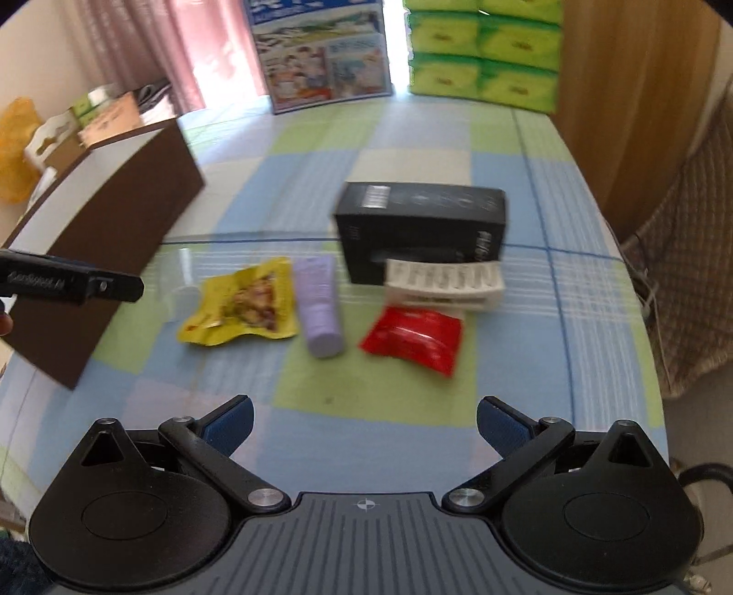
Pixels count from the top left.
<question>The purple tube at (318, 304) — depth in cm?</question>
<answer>Around 26.0 cm.</answer>
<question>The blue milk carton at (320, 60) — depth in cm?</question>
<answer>Around 45.2 cm.</answer>
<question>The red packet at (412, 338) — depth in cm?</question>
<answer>Around 23.1 cm.</answer>
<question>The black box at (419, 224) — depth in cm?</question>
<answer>Around 23.2 cm.</answer>
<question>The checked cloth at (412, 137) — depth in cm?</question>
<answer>Around 42.7 cm.</answer>
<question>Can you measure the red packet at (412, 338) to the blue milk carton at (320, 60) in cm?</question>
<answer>50.7 cm</answer>
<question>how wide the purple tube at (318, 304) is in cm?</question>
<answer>Best guess: 3.5 cm.</answer>
